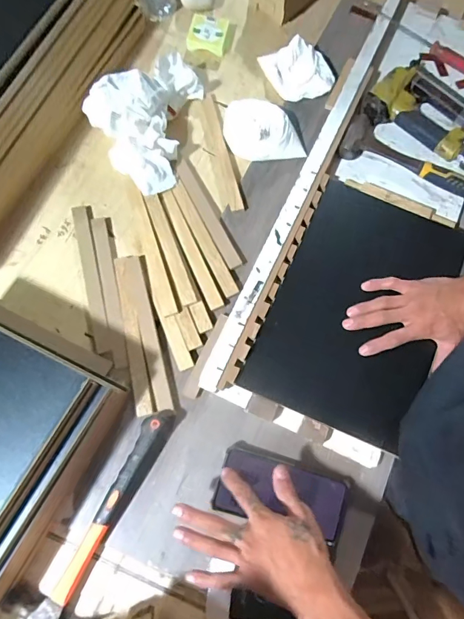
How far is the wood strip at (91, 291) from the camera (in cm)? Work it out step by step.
Edge pixels: (80, 206), (102, 355)
True size: about 21.6 cm
Size in the image = sqrt((102 - 80)^2 + (355 - 206)^2) = 151 px
Focal length: about 400 px
Depth = focal length * true size / size in the image = 400 * 21.6 / 151 = 57.2 cm
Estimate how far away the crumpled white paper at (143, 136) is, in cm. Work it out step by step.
Edge pixels: (109, 73), (171, 188)
True size: about 20.1 cm
Size in the image = sqrt((171 - 109)^2 + (188 - 73)^2) = 131 px
Depth = focal length * true size / size in the image = 400 * 20.1 / 131 = 61.4 cm
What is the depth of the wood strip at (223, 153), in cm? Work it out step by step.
Edge pixels: (204, 96), (235, 211)
True size: about 18.9 cm
Size in the image = sqrt((235 - 204)^2 + (211 - 96)^2) = 119 px
Depth = focal length * true size / size in the image = 400 * 18.9 / 119 = 63.5 cm
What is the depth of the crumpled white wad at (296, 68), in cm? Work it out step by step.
Edge pixels: (292, 37), (326, 94)
True size: about 11.4 cm
Size in the image = sqrt((326 - 292)^2 + (94 - 37)^2) = 66 px
Depth = focal length * true size / size in the image = 400 * 11.4 / 66 = 69.1 cm
